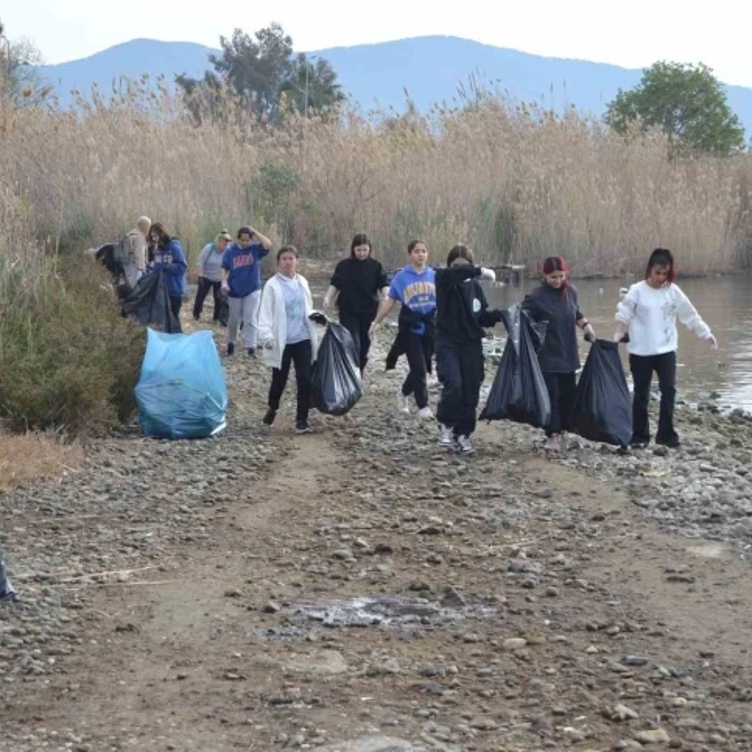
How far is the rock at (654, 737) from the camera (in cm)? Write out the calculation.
Endpoints: (634, 737), (669, 735)
Actual size ≈ 13.1 cm
Apparent size = √((669 − 634)² + (737 − 735)²) = 35 px
Focal length ≈ 1530 px
Distance from the camera = focal length × actual size / apparent size = 1530 × 13.1 / 35 = 572.7 cm
